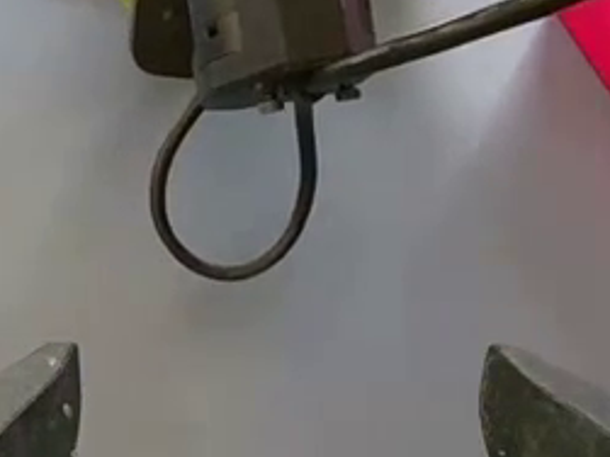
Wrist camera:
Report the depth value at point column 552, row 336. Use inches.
12.8 in

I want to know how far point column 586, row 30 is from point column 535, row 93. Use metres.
0.046 m

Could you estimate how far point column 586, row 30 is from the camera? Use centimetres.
42.5 cm

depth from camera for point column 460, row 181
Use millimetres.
373 mm

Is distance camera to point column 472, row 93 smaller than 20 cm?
No

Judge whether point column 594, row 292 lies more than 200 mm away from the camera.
Yes

